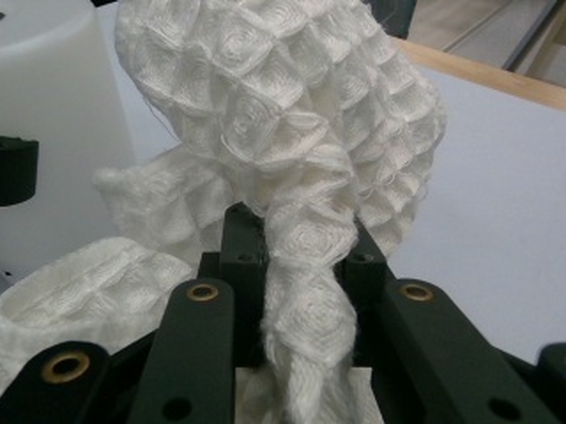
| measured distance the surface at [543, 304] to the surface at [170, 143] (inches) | 10 |
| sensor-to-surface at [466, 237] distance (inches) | 9 |
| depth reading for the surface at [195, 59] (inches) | 3 |
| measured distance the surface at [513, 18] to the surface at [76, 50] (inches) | 114 |
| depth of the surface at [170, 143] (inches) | 11 |
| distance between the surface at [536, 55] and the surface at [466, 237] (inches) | 62 |
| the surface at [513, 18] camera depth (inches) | 94 |
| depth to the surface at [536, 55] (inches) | 57 |
